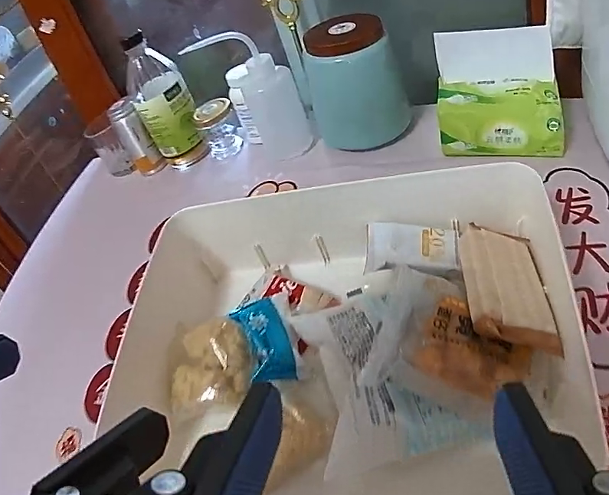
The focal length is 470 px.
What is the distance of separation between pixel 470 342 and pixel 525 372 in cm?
3.9

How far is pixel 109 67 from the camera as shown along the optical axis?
2.092ft

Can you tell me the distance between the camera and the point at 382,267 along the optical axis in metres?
0.346

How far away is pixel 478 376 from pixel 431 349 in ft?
0.107

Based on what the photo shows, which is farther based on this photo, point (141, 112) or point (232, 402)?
point (141, 112)

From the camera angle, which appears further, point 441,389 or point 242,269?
point 242,269

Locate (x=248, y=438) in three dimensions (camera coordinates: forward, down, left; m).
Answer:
(0.096, 0.041, 0.013)

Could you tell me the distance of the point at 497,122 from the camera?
0.417 m

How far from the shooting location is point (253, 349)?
1.154ft

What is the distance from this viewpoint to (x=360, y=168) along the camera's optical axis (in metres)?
0.504

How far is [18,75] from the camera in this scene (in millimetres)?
1340

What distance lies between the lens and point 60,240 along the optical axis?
0.624 meters

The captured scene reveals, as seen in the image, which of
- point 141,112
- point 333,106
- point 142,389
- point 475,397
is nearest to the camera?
point 475,397

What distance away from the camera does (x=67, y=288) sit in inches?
21.39

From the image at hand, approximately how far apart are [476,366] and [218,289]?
26.6 centimetres

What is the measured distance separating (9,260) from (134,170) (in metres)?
0.828

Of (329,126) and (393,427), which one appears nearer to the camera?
(393,427)

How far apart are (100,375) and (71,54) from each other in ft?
1.555

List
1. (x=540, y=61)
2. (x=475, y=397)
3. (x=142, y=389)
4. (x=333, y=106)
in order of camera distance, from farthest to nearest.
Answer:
(x=333, y=106) > (x=540, y=61) > (x=142, y=389) > (x=475, y=397)

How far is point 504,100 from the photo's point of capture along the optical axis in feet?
1.352

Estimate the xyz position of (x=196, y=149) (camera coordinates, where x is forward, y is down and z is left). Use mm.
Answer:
(612, -131, 148)

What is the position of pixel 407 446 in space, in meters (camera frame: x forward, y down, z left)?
(0.270, 0.125, -0.061)

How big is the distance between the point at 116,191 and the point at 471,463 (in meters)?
0.589
